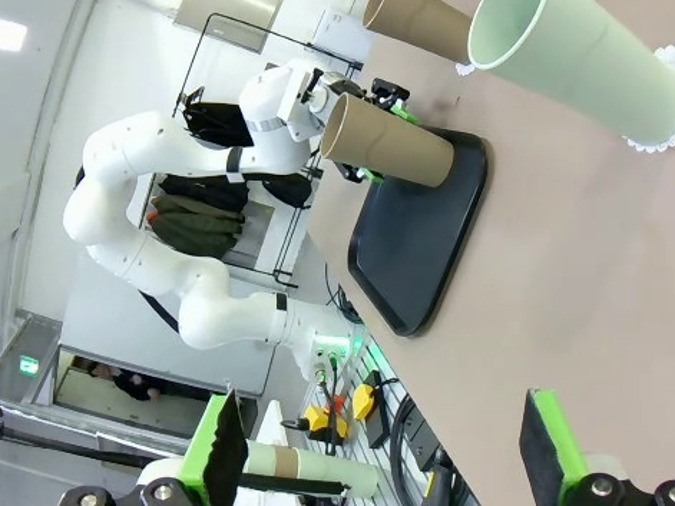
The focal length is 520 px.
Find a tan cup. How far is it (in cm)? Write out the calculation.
Position in the image: (369, 138)
Edges: (327, 122), (451, 164)
Apparent size = sqrt((451 - 327)^2 + (164 - 122)^2) = 131 px
Actual size: about 16.7 cm
Distance from the camera = focal length * actual size / apparent size = 520 * 16.7 / 131 = 66.3 cm
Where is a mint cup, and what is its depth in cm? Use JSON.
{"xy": [541, 33], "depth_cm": 27.4}
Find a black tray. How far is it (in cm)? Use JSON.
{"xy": [413, 227], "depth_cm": 71.5}
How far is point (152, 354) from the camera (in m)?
4.412
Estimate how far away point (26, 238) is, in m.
3.824
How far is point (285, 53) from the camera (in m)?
4.117
